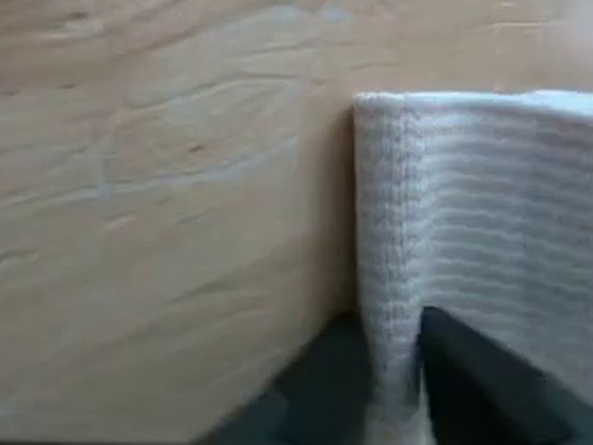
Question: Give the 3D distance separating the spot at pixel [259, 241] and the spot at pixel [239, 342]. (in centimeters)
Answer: 1.6 centimetres

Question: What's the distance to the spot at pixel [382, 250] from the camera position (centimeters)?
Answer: 9.3 centimetres

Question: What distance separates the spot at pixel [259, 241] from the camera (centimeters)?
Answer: 8.4 centimetres

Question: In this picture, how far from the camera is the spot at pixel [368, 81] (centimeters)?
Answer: 9.0 centimetres

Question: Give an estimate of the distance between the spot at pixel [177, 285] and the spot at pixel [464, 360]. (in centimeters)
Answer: 4.1 centimetres

